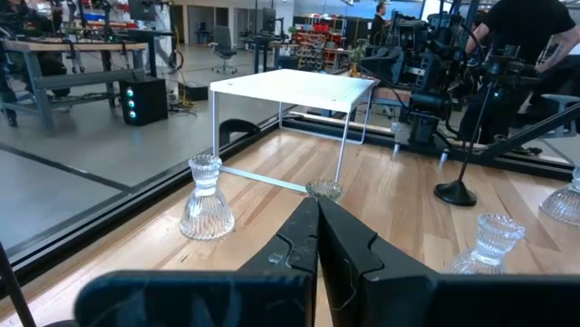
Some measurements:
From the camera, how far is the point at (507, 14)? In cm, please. Roughly 198.4 cm.
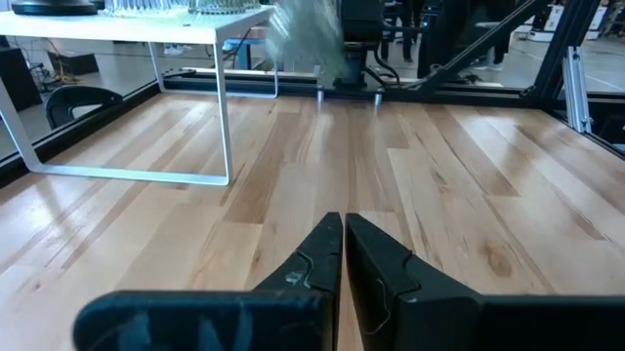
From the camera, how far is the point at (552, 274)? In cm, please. Roughly 25.2 cm.
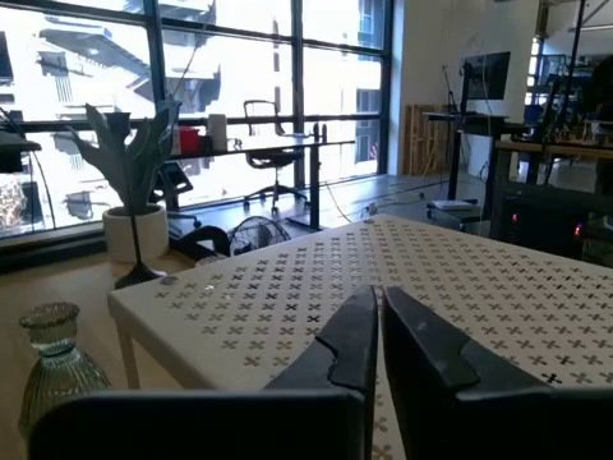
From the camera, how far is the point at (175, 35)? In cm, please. Roughly 371.4 cm.
